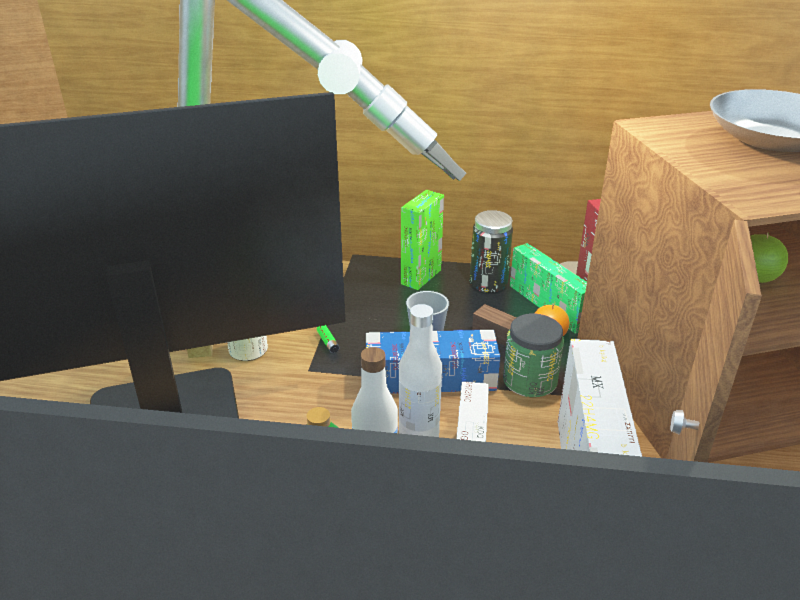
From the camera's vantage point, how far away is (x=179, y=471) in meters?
0.780

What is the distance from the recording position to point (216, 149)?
37.69 inches

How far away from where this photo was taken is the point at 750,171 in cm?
95.5

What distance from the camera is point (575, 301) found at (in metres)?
1.314

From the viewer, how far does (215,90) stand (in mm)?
1645

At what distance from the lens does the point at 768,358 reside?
1271mm

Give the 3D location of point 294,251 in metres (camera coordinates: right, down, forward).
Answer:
(-0.150, -0.069, 1.071)

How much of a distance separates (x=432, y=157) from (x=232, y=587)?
2.260 feet

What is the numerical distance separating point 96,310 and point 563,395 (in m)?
0.673

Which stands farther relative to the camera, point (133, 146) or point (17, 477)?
point (133, 146)

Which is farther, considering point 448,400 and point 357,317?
point 357,317

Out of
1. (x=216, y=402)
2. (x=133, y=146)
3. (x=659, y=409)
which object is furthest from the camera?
(x=216, y=402)

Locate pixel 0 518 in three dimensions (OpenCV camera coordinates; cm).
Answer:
(-45.9, 25.1, 86.8)

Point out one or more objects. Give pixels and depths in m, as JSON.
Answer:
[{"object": "box", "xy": [421, 239], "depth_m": 1.402}]

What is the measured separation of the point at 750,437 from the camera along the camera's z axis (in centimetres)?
111.7

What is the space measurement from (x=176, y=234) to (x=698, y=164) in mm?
688

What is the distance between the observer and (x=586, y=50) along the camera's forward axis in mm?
1496

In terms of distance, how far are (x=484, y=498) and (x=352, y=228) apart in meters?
1.131
